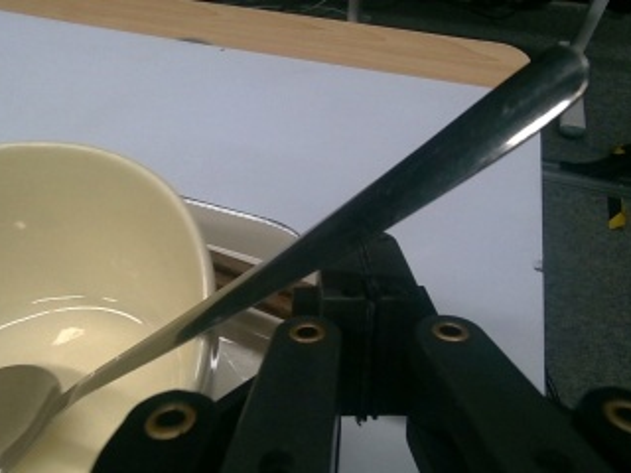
> How far into the scene is the spot at (622, 133), counting from the camera?
122.5 cm.
> Which one is more distant from the lens: the spot at (610, 44) or the spot at (99, 440)?
That would be the spot at (610, 44).
> Which is closer to where the photo was taken from, the spot at (150, 290) or the spot at (261, 95)?
The spot at (150, 290), by the look of it.
